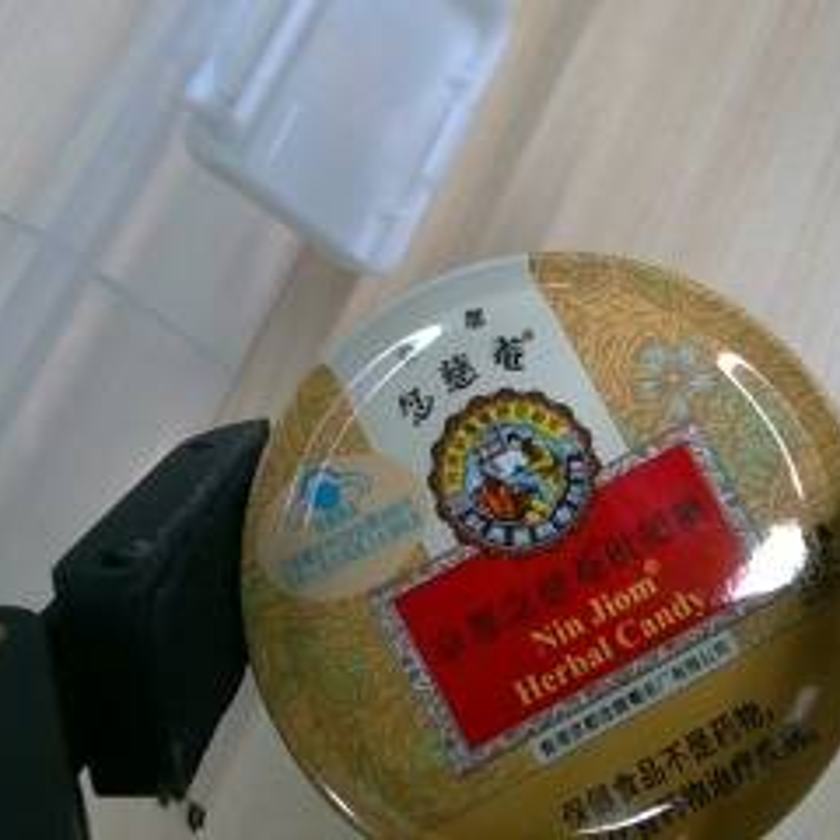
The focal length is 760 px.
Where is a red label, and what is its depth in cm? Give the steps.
Location: (533, 624)
Edges: (433, 674), (725, 515)
Apparent size = √((725 - 433)² + (674 - 515)²) = 332 px
True size ≈ 3.3 cm
Depth = focal length · true size / apparent size = 760 · 3.3 / 332 = 7.6 cm
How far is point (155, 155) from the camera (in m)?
0.22
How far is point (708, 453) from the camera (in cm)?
7.8
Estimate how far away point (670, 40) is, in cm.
22.7
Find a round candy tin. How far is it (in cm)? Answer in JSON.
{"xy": [565, 565], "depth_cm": 7.6}
